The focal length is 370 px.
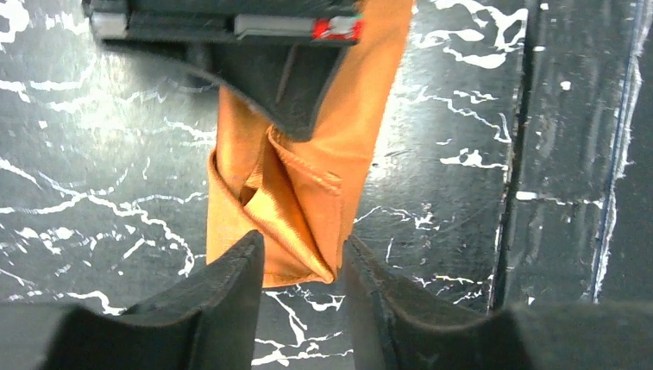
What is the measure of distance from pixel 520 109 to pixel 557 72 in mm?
34

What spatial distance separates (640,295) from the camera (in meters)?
0.265

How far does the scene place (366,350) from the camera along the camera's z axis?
0.091 metres

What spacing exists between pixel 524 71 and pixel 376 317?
0.232 metres

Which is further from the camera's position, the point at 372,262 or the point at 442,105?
the point at 442,105

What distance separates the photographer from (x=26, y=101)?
0.722 feet

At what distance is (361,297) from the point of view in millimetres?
96

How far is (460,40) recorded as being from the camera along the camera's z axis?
243 millimetres

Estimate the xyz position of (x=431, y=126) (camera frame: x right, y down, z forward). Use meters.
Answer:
(0.067, -0.038, 0.245)

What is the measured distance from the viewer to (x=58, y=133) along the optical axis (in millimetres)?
223

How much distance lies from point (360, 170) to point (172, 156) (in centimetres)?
11.8

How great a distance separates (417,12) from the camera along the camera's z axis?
0.240 meters

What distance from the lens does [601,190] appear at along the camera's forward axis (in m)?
0.260

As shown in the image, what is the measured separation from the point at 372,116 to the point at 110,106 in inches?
6.40

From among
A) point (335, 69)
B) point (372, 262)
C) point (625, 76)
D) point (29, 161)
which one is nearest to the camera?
point (372, 262)

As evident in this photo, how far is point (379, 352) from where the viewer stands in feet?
0.243

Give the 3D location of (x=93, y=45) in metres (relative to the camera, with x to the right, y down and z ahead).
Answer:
(-0.143, -0.086, 0.222)

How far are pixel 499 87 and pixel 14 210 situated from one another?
12.61 inches

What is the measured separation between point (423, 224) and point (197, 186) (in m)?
0.148

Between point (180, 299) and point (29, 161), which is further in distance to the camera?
point (29, 161)

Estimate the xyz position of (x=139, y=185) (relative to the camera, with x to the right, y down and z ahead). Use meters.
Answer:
(-0.119, 0.000, 0.229)

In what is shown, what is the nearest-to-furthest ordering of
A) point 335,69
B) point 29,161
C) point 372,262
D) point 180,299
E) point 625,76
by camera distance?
point 180,299
point 372,262
point 335,69
point 29,161
point 625,76

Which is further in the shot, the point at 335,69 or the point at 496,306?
the point at 496,306
